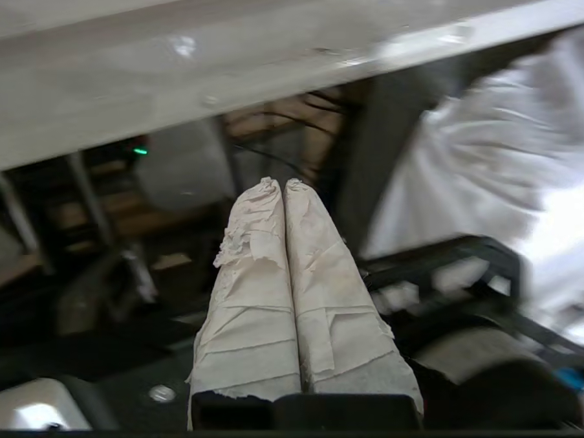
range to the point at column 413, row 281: 30.0 cm
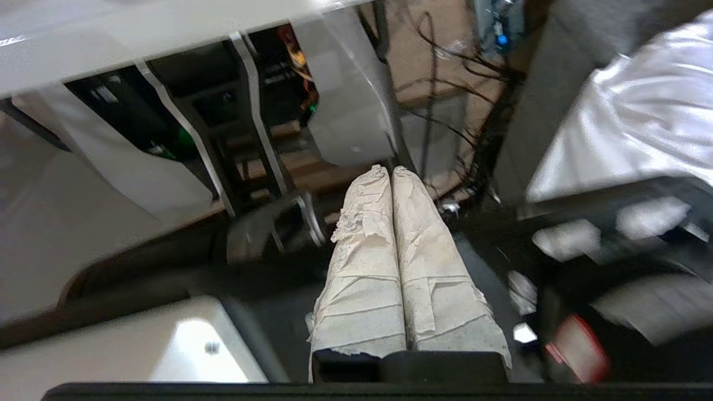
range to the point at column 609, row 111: 62.1 cm
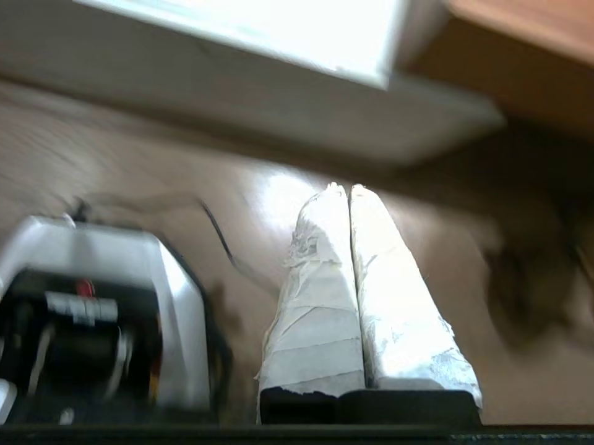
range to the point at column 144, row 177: 104.8 cm
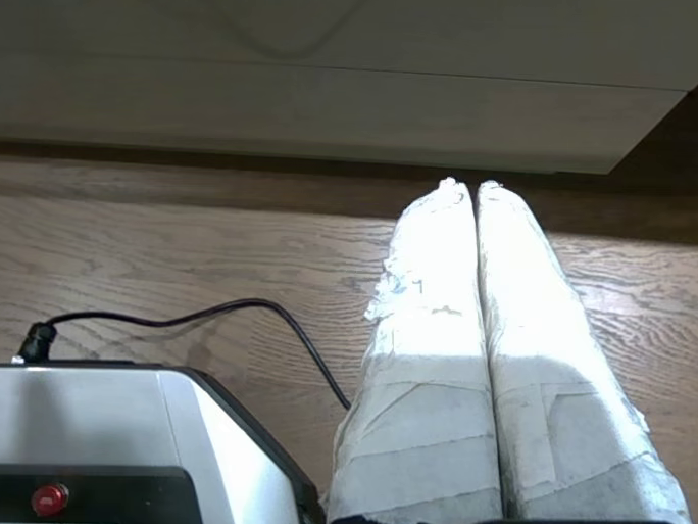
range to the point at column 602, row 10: 44.2 cm
